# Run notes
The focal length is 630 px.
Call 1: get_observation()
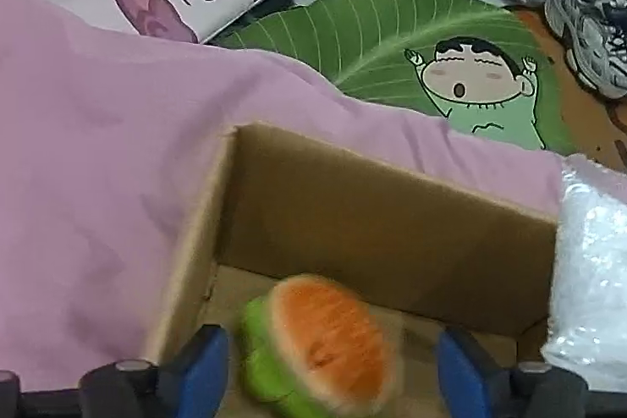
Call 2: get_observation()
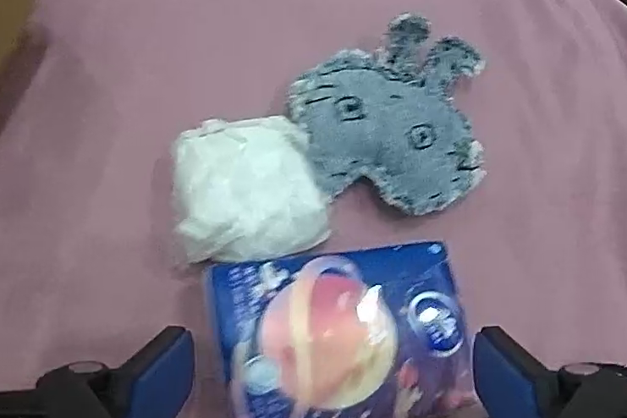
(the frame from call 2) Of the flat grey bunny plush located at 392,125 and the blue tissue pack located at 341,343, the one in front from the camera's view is the blue tissue pack.
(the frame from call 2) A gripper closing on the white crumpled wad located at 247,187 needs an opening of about four centimetres.
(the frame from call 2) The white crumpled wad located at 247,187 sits seventeen centimetres from the camera.
